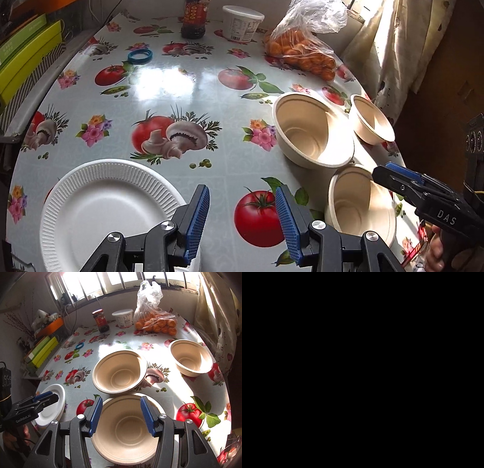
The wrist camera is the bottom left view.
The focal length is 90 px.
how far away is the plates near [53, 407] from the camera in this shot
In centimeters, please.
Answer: 24.9 centimeters.
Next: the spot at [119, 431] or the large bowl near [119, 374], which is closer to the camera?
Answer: The spot at [119, 431].
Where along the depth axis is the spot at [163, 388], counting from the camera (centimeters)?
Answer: 20.3 centimeters.
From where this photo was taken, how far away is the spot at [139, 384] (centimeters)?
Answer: 22.8 centimeters.
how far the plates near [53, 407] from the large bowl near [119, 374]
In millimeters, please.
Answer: 262 millimeters.
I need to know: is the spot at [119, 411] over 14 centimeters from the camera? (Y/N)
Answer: Y.
